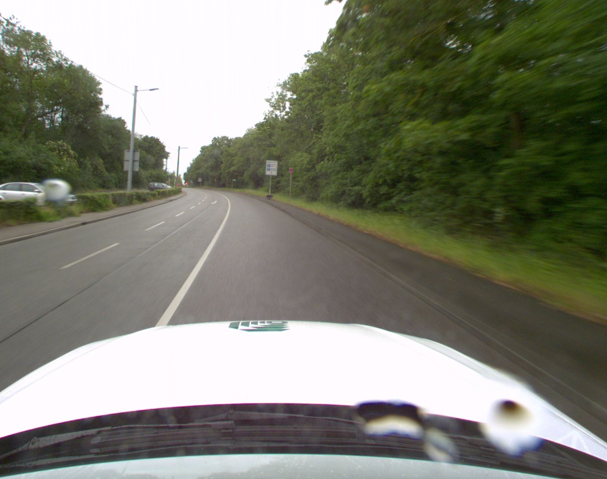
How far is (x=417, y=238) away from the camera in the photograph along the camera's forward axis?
8874mm

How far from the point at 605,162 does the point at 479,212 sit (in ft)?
14.1

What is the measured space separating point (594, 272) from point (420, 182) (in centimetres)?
812

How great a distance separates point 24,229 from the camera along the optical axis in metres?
10.9

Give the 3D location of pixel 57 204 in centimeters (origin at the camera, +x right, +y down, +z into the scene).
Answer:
(-1081, -145, 1445)

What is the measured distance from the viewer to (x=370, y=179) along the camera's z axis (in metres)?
17.2

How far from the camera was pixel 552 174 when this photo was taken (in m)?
9.52

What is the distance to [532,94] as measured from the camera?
687 cm

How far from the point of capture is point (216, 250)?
28.0 ft

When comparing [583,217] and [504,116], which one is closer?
[583,217]

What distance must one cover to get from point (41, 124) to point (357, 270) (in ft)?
200

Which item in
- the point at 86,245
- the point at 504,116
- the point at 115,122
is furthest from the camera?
the point at 115,122

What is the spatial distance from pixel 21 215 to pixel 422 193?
578 inches

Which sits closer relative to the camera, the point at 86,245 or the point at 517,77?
the point at 517,77

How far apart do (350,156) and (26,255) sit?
16.6 meters

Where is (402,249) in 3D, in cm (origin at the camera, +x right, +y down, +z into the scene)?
(211, 17, 851)

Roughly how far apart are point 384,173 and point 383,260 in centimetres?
993

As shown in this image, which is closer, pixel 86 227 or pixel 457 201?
pixel 457 201

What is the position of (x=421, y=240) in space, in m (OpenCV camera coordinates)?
(2.56, -0.03, 8.59)

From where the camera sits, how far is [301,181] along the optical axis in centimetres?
3466

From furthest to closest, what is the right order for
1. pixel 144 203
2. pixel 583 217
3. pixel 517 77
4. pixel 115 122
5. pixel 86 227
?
pixel 115 122 > pixel 144 203 > pixel 86 227 > pixel 583 217 > pixel 517 77

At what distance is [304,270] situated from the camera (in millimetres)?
6768

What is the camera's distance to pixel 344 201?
21.5m
